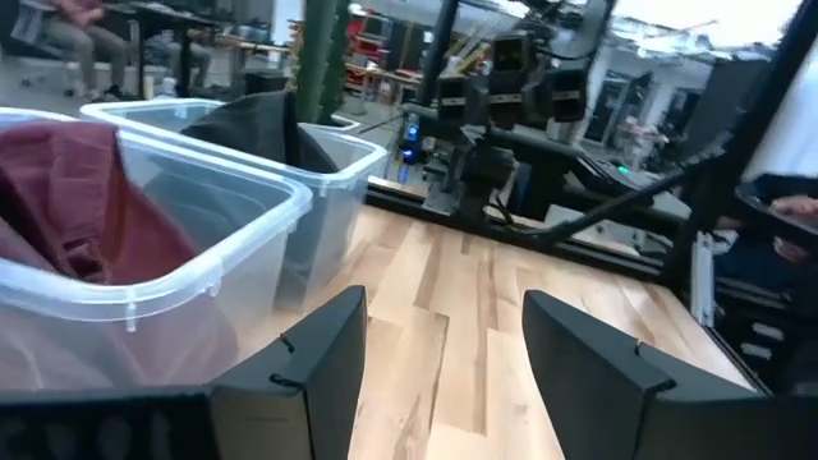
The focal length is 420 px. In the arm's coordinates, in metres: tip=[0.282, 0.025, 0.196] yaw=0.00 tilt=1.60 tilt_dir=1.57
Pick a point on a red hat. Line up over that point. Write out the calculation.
Red hat: pixel (77, 203)
Going straight down, the gripper lands: below the image
Offset right in the image ≈ -0.220 m
Offset up in the image ≈ 0.164 m
Image right, in the arm's axes = (cos(yaw), sin(yaw)) = (cos(0.00), sin(0.00)) = (1.000, 0.000)
Image up, in the arm's axes = (-sin(yaw), cos(yaw)) = (0.000, 1.000)
Move = offset right · image right + offset up · image up = -0.220 · (1.000, 0.000) + 0.164 · (0.000, 1.000) = (-0.220, 0.164) m
New position = tip + move = (0.282, 0.025) + (-0.220, 0.164) = (0.062, 0.189) m
Length of the move = √((-0.220)² + 0.164²) = 0.274 m
Lined up already (within 0.02 m)? 0.274 ≥ 0.02, so no
